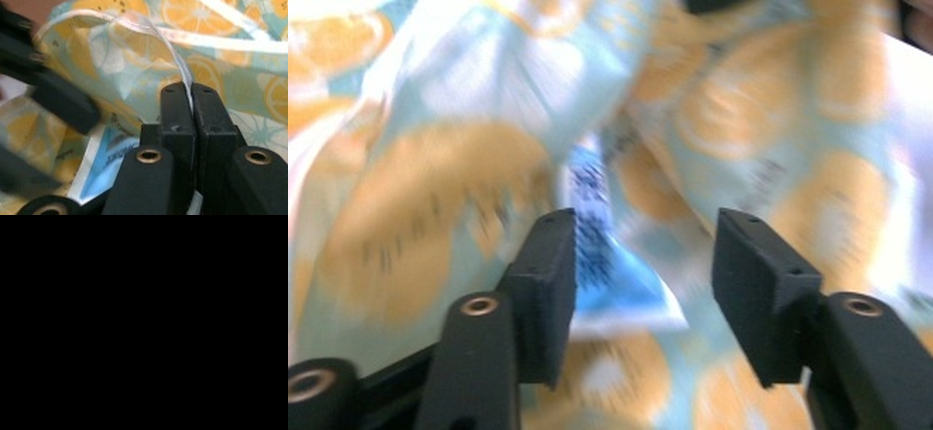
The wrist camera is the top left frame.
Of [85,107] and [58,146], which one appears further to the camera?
[58,146]

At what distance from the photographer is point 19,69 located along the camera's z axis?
161mm

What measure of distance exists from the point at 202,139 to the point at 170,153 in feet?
0.038

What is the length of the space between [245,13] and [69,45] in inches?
7.42

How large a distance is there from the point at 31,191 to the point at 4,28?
95 mm

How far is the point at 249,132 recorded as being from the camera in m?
0.167

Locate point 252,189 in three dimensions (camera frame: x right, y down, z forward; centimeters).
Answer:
(2.1, 1.6, 6.1)

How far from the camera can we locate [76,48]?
6.44 inches

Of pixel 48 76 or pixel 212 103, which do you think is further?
pixel 48 76

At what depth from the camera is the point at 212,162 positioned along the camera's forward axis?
0.259ft

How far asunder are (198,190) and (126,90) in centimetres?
7.5

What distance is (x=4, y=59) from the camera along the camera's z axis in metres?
0.154

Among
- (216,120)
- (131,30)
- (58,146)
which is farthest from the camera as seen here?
(58,146)

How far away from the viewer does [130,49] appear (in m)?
0.150

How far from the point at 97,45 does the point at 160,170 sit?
105 millimetres

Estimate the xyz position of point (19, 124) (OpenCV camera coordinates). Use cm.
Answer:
(-8.1, 1.1, 20.3)

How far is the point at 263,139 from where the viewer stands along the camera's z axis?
0.166 m

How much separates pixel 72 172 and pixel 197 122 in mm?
139

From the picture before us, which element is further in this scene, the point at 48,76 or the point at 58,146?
the point at 58,146

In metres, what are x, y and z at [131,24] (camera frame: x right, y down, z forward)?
(-0.006, -0.039, 0.141)

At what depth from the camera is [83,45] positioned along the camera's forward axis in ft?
0.529

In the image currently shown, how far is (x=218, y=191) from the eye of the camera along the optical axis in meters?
0.082

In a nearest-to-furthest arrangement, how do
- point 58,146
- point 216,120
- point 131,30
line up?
1. point 216,120
2. point 131,30
3. point 58,146
